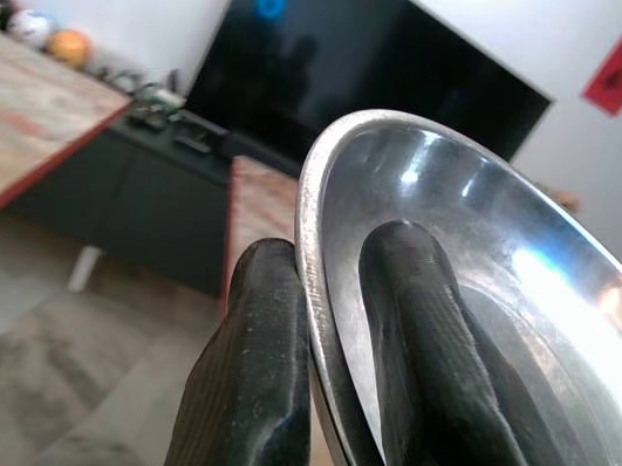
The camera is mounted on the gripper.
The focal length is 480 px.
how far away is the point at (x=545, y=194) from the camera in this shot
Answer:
21.0 cm.
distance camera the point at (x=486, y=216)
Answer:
20.5 cm.
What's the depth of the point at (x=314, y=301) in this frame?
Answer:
8.3 cm.
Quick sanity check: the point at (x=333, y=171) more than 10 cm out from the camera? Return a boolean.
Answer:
True
